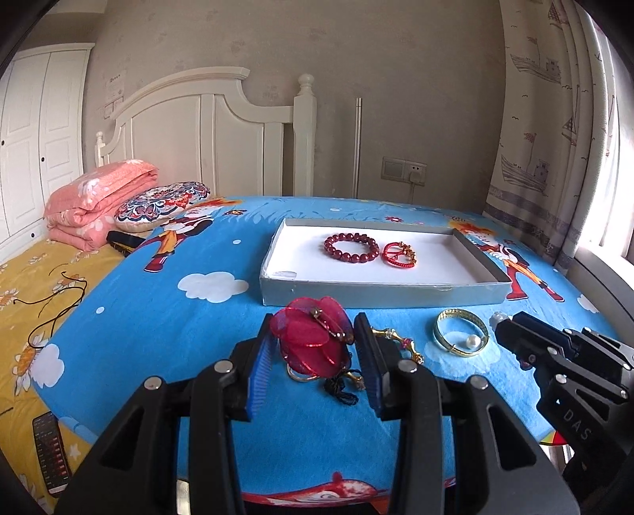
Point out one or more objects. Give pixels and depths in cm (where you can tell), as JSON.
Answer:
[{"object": "dark red bead bracelet", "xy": [351, 247]}, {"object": "blue bed cover", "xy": [158, 317], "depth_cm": 20.8}, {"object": "red flower brooch", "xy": [311, 340], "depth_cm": 9.8}, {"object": "red cord bracelet", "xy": [399, 254]}, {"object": "grey tray", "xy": [380, 295], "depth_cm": 22.8}]

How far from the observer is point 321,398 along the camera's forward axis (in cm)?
15.1

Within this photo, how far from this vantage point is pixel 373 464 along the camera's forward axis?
0.106m

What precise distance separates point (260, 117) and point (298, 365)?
0.967m

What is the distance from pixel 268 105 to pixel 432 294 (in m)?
0.953

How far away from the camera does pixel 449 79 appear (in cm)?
63.5

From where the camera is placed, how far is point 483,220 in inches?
22.33

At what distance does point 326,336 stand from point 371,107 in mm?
924

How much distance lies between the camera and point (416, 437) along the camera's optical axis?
43 millimetres

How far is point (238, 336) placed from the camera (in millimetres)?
198

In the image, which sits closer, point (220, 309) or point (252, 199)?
point (220, 309)

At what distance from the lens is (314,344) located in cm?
9.7

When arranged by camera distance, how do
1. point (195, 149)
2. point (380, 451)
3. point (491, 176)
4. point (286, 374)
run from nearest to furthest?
point (380, 451) → point (286, 374) → point (491, 176) → point (195, 149)

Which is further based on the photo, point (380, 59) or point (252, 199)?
point (380, 59)

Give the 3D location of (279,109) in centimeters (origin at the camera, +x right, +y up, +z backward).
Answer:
(-13.7, 57.4, -79.0)

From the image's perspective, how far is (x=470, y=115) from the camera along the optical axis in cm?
68.0

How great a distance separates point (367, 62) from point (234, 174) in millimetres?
719

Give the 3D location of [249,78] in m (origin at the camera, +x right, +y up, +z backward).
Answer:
(-0.282, 0.766, -0.789)
